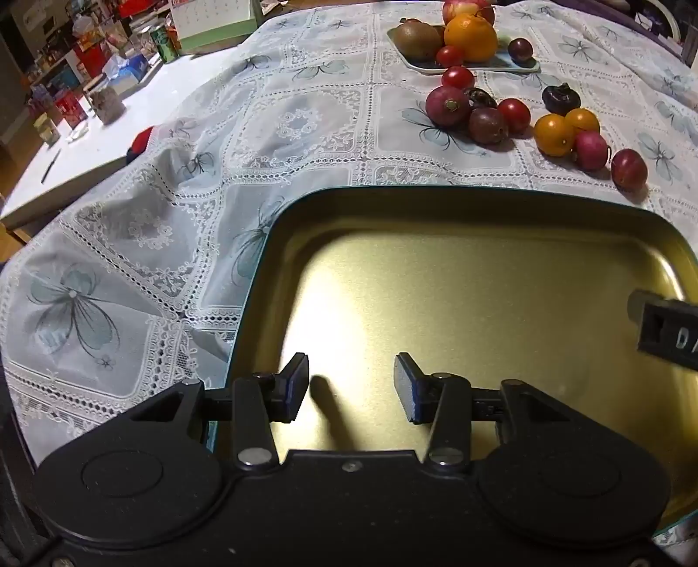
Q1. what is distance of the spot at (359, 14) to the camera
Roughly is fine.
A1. 482 mm

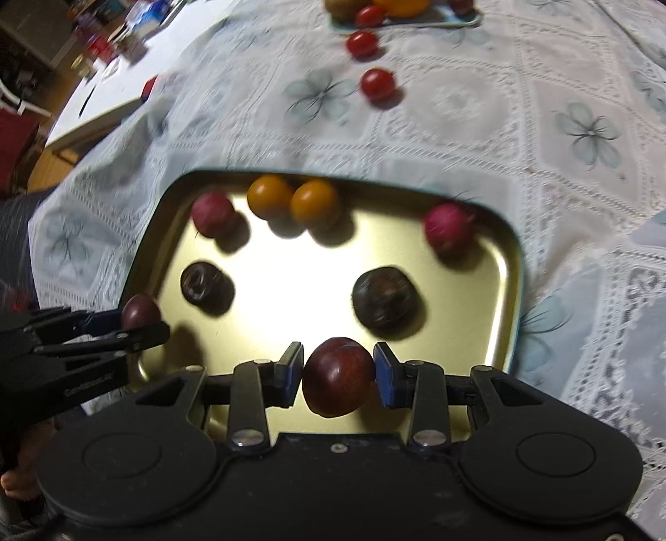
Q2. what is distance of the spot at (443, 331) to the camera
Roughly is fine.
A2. 204 mm

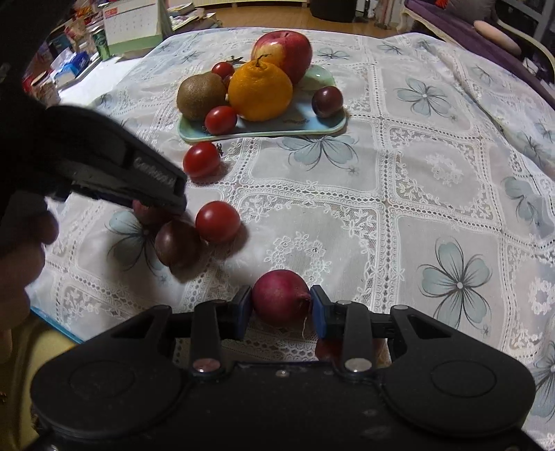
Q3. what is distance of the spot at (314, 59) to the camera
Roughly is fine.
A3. 350 mm

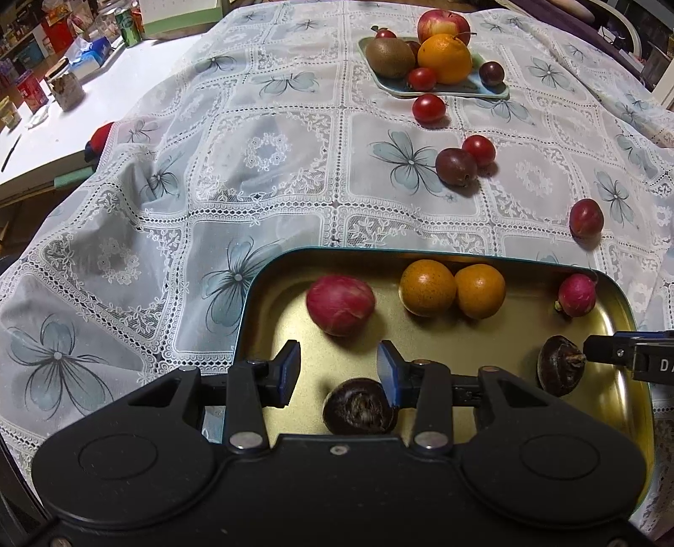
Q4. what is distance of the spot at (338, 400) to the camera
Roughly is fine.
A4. 170 mm

